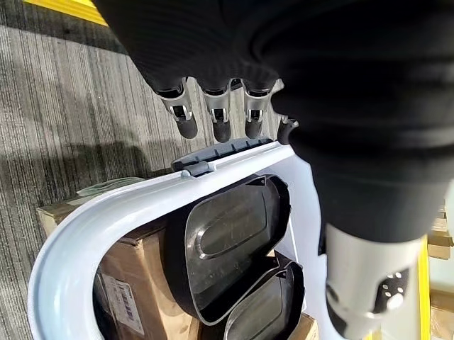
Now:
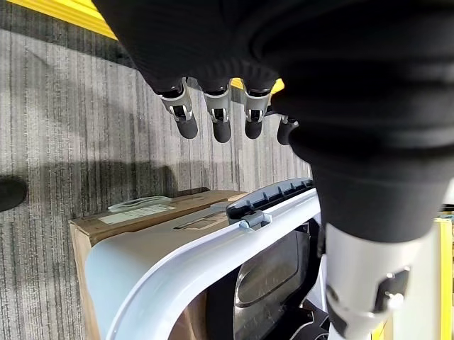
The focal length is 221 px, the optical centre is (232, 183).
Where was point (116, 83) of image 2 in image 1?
[67, 61]
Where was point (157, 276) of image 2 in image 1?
[85, 217]
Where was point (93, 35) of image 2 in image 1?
[35, 11]
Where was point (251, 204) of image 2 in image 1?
[200, 159]
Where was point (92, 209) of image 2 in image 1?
[60, 195]
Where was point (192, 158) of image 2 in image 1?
[162, 136]
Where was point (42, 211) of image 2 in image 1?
[7, 201]
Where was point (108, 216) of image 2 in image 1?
[77, 199]
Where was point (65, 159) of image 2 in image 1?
[22, 146]
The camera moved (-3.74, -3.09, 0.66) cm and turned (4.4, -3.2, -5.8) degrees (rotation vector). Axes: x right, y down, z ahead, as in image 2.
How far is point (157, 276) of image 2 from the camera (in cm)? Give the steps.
In image 1: (85, 217)
Lens distortion: small
With the camera's turn undone = (85, 217) rotated by (-4.4, 3.2, 5.8) degrees = (97, 219)
Parallax in x = 97 - 157 = -60 px
Pixels from centre = 97 - 232 = -135 px
Depth = (focal length * move right - pixels from centre * move ahead) / parallax = (221 * (-3.74) - (-135) * 0.66) / (-60) = (-826.54 - (-89.1)) / (-60) = -737.44 / (-60) = 12.3 cm
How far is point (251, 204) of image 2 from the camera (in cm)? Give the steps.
In image 1: (200, 159)
Lens distortion: small
With the camera's turn undone = (200, 159) rotated by (-4.4, 3.2, 5.8) degrees = (214, 174)
Parallax in x = 214 - 251 = -37 px
Pixels from centre = 214 - 232 = -18 px
Depth = (focal length * move right - pixels from centre * move ahead) / parallax = (221 * (-3.74) - (-18) * 0.66) / (-37) = (-826.54 - (-11.88)) / (-37) = -814.66 / (-37) = 22.0 cm
